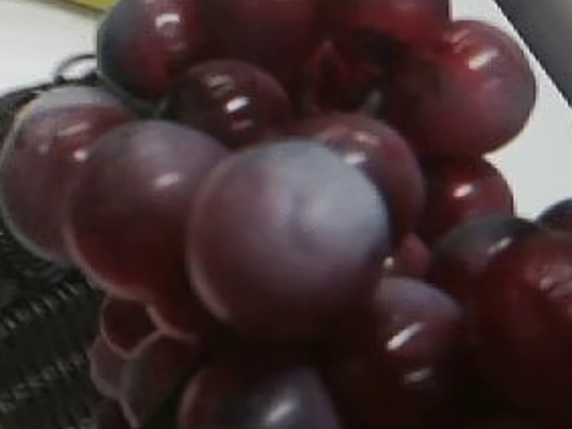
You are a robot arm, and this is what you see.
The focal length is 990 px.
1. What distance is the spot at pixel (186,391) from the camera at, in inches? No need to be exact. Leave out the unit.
4
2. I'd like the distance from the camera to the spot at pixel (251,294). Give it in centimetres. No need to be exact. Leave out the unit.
9
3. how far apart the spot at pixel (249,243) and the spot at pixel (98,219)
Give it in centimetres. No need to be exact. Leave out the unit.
2
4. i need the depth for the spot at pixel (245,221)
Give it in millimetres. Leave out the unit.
91
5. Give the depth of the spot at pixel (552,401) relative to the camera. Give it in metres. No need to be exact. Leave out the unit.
0.09
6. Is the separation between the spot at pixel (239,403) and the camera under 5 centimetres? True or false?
false
